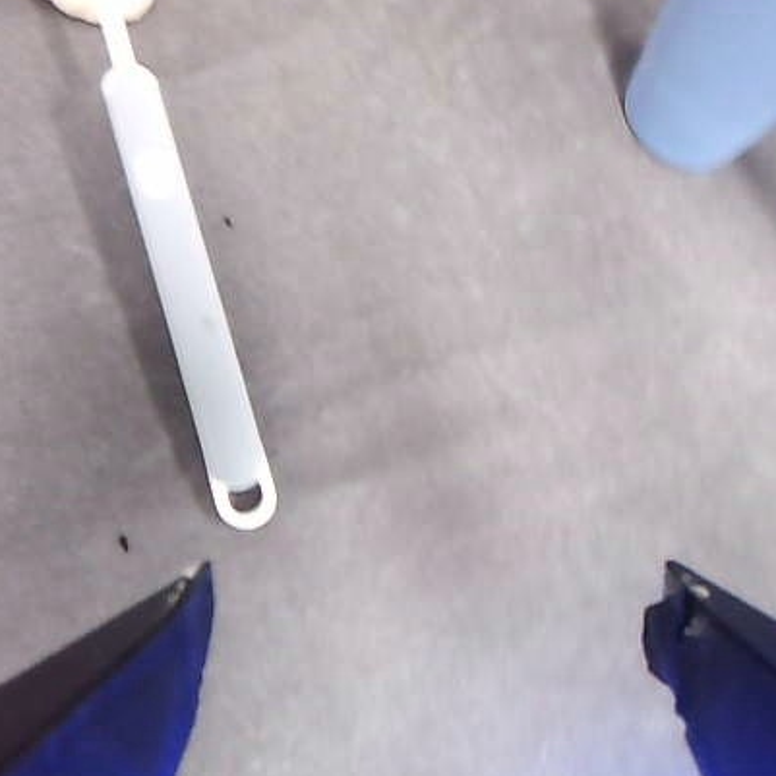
To be level with the cup near (755, 28), the gripper must still advance 20.3 centimeters.
In tool coordinates, the vertical delta from the gripper's pointing axis to the cup near (755, 28) is 9.0 centimeters up.
The left/right gap between the gripper fingers and the cup near (755, 28) measures 10.5 centimeters to the right.
